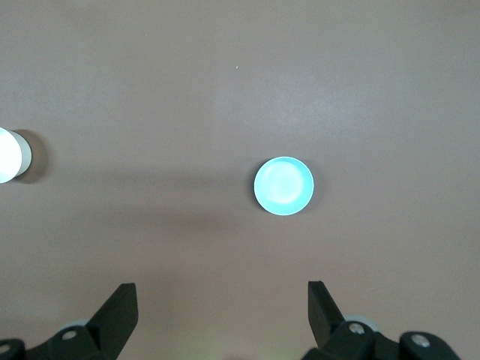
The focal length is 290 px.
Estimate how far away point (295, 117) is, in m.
0.613
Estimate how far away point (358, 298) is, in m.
0.673
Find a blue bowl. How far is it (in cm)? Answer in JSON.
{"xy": [283, 186], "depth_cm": 62.6}
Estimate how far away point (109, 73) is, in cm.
61.2
